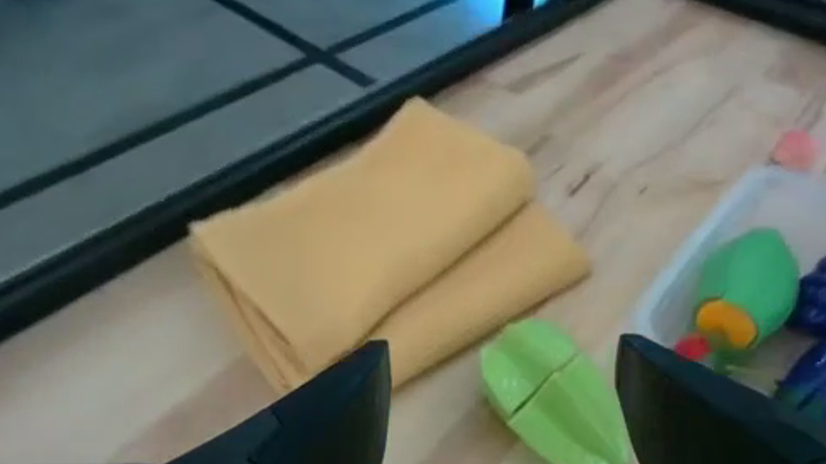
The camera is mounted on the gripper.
The orange cloth seen at x=406, y=250 is where the green toy vegetable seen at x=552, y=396 has to end up. Which way does it move, left or right? Format: JSON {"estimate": "left"}
The orange cloth seen at x=406, y=250 remains still. In the picture, must the green toy vegetable travel down or up to get to it? Format: JSON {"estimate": "up"}
Looking at this image, if the gripper moves 22 centimetres forward, will the fingertips travel beyond the green toy vegetable? Format: JSON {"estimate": true}
